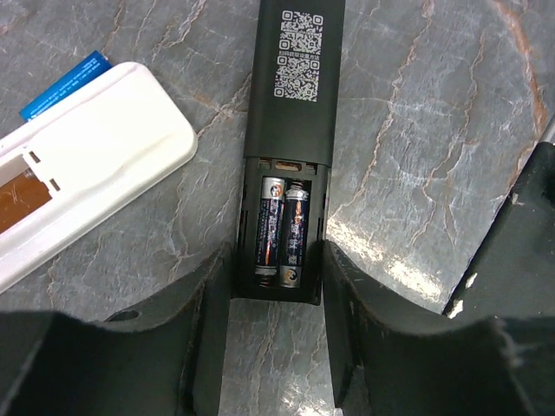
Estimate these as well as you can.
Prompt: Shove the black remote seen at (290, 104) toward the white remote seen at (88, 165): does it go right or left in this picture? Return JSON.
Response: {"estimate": "left"}

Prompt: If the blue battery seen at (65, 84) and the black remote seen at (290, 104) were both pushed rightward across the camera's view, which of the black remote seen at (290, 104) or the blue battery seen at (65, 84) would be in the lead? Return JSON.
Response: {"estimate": "the black remote"}

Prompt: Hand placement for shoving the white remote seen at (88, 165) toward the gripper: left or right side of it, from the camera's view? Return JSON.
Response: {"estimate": "left"}

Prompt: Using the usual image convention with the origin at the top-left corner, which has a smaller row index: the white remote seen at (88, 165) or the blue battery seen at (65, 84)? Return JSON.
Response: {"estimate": "the blue battery"}

